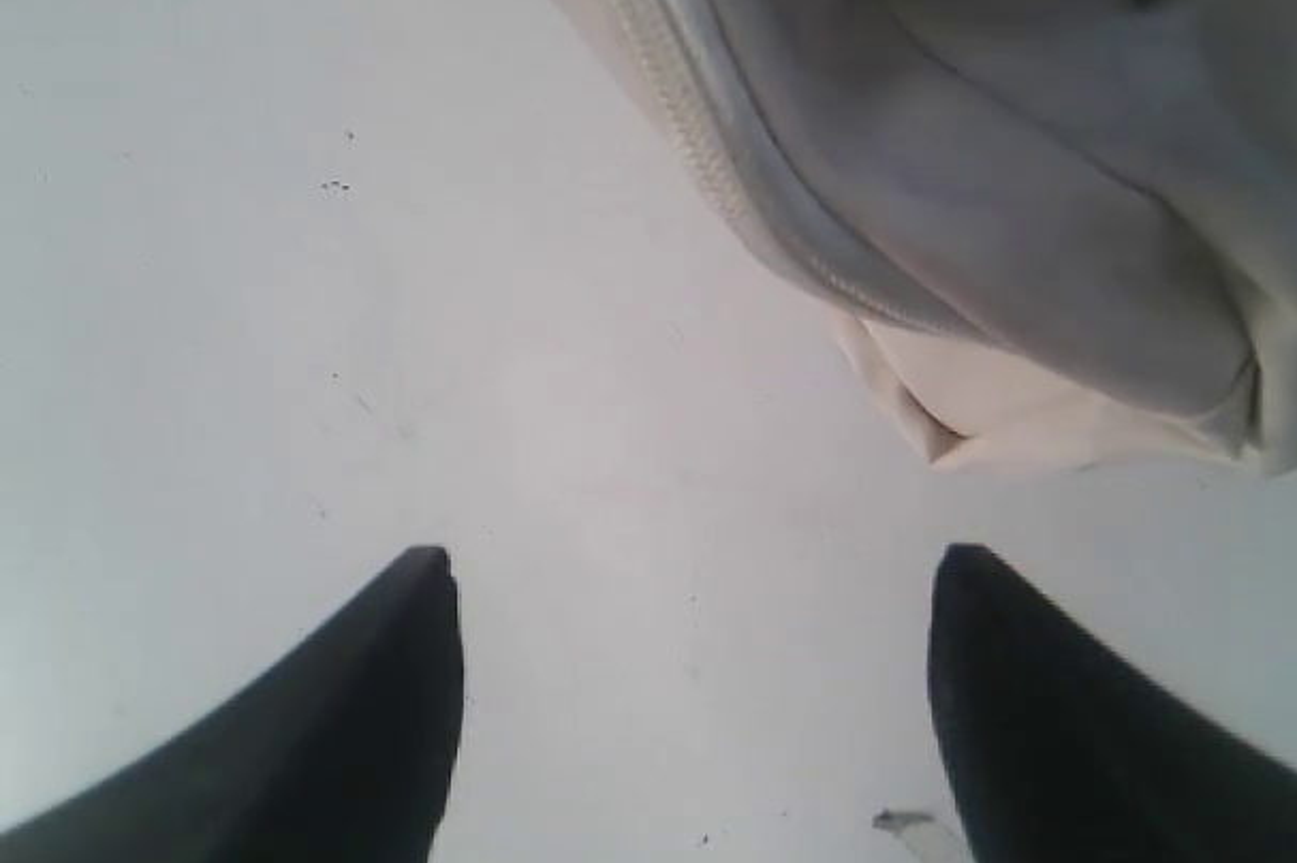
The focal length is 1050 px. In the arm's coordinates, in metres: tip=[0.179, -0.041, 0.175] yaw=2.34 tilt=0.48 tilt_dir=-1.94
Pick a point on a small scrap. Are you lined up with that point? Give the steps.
Small scrap: pixel (919, 840)
Spot straight below the gripper: (820, 507)
Offset right in the picture ≈ 0.025 m
Offset up in the picture ≈ -0.085 m
Picture right, in the arm's axes = (cos(yaw), sin(yaw)) = (cos(2.34), sin(2.34)) = (-0.696, 0.718)
Picture up, in the arm's axes = (-sin(yaw), cos(yaw)) = (-0.718, -0.696)
Move = offset right × picture right + offset up × picture up = 0.025 × (-0.696, 0.718) + (-0.085) × (-0.718, -0.696) = (0.044, 0.077) m
Target = tip + move = (0.179, -0.041) + (0.044, 0.077) = (0.223, 0.036) m
Distance to move = √(0.044² + 0.077²) = 0.089 m
Lined up (within 0.02 m)? 0.089 ≥ 0.02, so no
